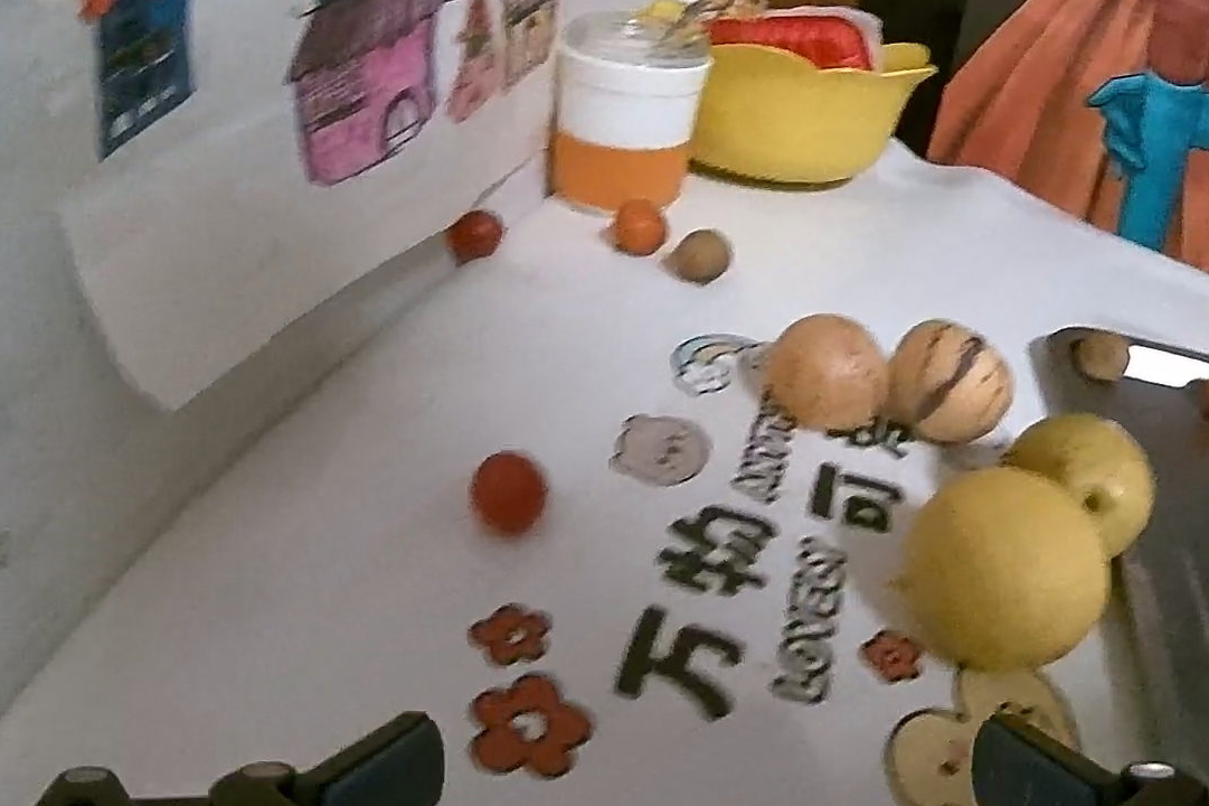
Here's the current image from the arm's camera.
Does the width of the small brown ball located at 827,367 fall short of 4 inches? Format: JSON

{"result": true}

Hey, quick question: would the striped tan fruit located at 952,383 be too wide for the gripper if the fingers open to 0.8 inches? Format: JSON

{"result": true}

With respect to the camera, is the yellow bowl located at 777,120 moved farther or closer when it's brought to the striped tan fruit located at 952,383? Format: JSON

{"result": "closer"}

